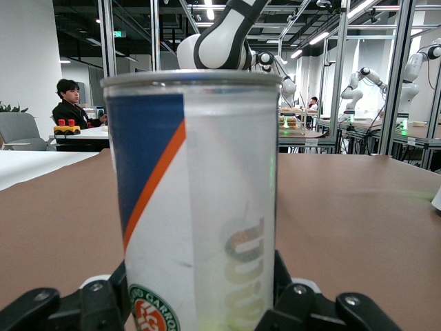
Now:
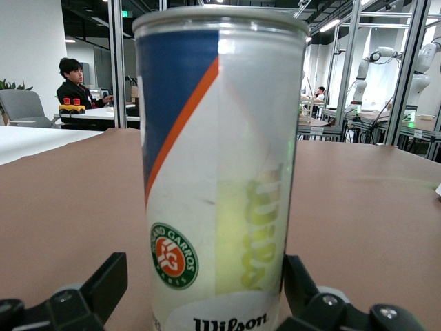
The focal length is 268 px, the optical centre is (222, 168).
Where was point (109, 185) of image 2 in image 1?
[102, 211]
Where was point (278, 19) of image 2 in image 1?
[247, 78]
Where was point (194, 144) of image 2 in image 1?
[167, 207]
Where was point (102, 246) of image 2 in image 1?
hidden
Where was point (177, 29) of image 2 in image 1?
[143, 93]
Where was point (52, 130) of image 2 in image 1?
[46, 153]
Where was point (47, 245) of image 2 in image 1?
[36, 282]
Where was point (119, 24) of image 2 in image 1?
[112, 45]
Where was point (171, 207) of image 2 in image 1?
[148, 270]
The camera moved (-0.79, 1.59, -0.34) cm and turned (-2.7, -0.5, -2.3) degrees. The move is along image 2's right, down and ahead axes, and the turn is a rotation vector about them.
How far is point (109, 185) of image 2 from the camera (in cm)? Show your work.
In image 1: (102, 211)
Lens distortion: small
Corrected for the turn = (102, 211) rotated by (2.7, 0.5, 2.3) degrees = (104, 193)
Shift in y = 193 − 185 = 8 px, too small to triangulate
Estimated depth ≈ 51.7 cm
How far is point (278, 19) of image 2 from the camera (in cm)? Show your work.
In image 1: (247, 78)
Lens distortion: small
Corrected for the turn = (247, 78) rotated by (2.7, 0.5, 2.3) degrees = (254, 65)
Shift in y = 65 − 19 = 46 px
Pixels from centre = 65 − 168 = -103 px
Depth = (focal length × move down − pixels from centre × move ahead) / shift = (268 × 1.59 − (-103) × (-0.34)) / 46 = (426.12 − 35.02) / 46 = 391.1 / 46 = 8.5 cm
